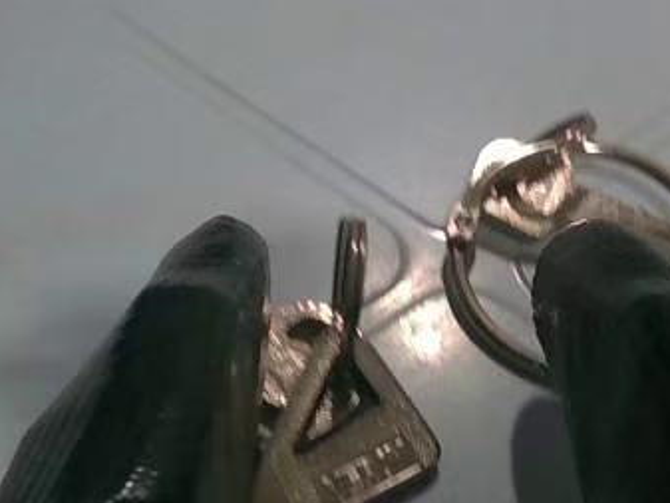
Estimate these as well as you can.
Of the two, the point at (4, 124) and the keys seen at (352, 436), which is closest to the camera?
The keys seen at (352, 436).

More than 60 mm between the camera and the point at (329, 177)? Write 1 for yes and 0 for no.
1

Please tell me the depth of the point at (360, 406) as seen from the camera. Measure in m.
About 0.11 m.

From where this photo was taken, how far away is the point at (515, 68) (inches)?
About 6 in.

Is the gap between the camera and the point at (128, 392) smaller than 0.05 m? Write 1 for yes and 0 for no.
0

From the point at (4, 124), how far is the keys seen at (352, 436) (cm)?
About 9 cm.

